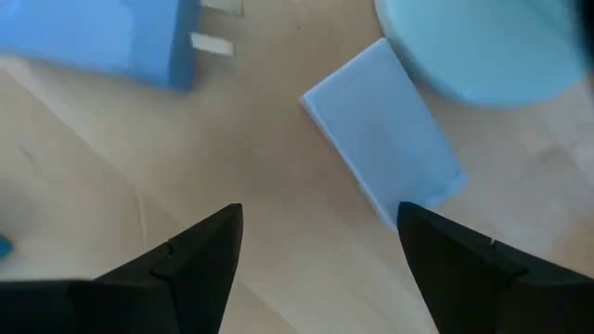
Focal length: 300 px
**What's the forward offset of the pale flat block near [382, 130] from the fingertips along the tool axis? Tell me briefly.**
0.7 cm.

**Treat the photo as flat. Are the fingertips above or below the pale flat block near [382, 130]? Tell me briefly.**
The fingertips appear below the pale flat block near [382, 130] in the photo.

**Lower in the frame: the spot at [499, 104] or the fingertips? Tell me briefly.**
The fingertips are lower in the frame.

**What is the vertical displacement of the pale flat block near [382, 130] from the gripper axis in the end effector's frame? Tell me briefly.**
You need 3.0 cm up.

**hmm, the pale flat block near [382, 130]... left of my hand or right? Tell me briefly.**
Right, judging by the image.

